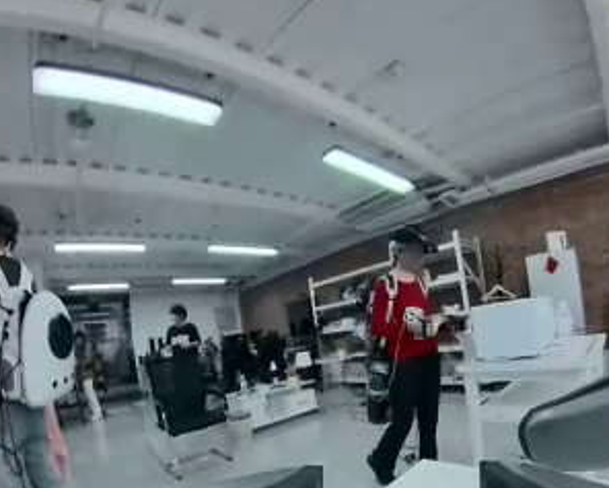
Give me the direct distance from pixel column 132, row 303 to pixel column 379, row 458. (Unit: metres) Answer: 5.125 metres
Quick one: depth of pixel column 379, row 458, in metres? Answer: 1.526 metres
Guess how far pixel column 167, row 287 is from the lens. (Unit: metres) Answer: 5.719 metres
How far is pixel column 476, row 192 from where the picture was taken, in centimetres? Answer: 356.2 centimetres
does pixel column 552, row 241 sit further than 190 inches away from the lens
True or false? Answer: False
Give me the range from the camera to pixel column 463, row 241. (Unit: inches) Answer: 146.1 inches
